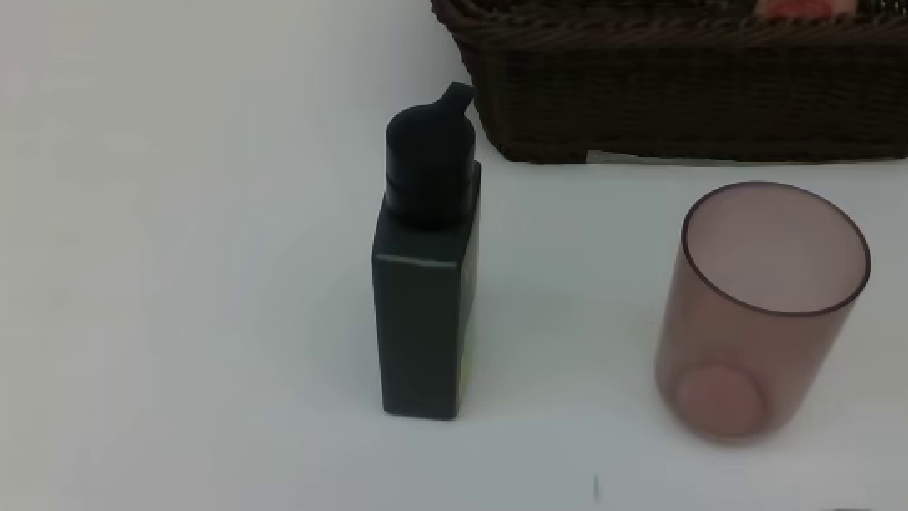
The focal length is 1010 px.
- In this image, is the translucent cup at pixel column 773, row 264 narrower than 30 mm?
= No.
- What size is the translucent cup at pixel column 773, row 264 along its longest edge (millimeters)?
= 108
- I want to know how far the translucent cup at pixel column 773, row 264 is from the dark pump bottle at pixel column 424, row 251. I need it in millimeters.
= 146
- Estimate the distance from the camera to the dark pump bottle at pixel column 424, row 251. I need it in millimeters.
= 366
